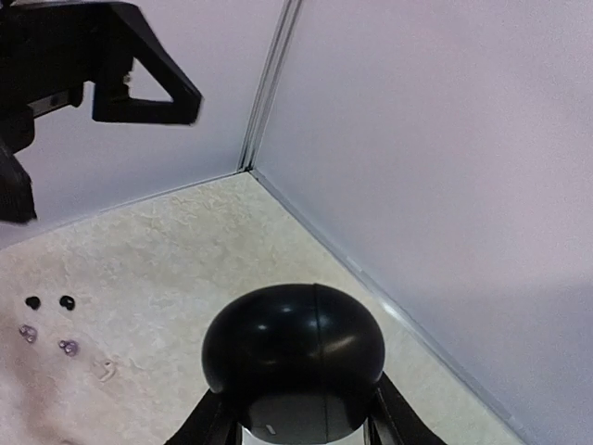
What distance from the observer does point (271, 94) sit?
69.6cm

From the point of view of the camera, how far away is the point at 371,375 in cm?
7.1

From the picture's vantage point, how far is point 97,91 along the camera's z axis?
0.438 ft

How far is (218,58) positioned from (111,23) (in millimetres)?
510

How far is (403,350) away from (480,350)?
159 millimetres

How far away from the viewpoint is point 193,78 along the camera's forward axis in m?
0.55

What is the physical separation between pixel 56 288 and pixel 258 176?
1.792 feet

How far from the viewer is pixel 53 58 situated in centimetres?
10.6

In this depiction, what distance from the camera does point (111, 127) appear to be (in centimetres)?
49.2

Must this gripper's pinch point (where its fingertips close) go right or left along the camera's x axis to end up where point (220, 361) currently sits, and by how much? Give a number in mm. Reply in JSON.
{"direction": "left", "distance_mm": 20}

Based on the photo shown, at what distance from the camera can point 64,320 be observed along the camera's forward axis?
14.76 inches

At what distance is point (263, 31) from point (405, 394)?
754 millimetres

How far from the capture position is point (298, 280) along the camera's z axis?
1.928 feet

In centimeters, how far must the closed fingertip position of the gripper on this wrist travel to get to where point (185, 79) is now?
12.7

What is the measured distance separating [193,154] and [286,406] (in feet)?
2.27

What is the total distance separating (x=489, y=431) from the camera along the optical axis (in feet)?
1.43

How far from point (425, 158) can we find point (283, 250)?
32.5 centimetres

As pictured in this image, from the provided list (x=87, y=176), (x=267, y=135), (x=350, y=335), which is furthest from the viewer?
(x=267, y=135)

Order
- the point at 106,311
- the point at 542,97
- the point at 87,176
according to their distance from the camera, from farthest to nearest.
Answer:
the point at 87,176
the point at 106,311
the point at 542,97

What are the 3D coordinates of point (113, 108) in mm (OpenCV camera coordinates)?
(-95, -59, 137)

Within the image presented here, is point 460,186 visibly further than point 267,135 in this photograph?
No

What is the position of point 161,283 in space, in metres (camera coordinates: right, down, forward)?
(-0.228, 0.103, 0.489)

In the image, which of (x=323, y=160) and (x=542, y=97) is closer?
(x=542, y=97)

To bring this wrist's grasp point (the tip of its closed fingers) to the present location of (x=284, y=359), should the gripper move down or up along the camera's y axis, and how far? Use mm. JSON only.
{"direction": "up", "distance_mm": 23}

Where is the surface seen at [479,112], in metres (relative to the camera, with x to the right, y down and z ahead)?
(0.275, -0.165, 0.406)

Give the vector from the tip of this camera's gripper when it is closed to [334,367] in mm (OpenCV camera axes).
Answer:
(7, -20, -27)

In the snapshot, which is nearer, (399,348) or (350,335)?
(350,335)
